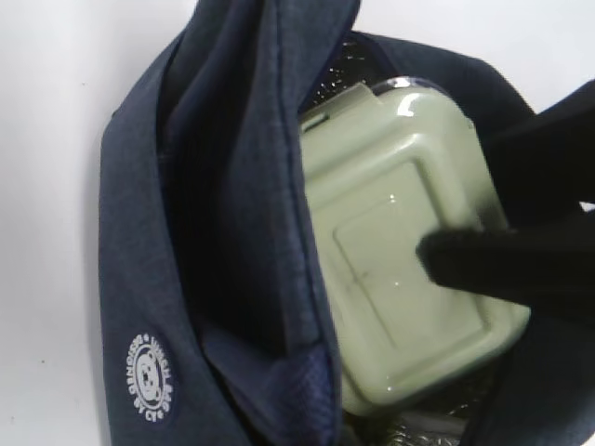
> Quick sanity check: the surface at <77, 132> more than 10cm out from the camera? Return a boolean.
true
> the camera and the surface at <70, 85> less than 50cm apart? Return a boolean.
true
> Need depth of the surface at <24, 254> from the camera.
20.1cm
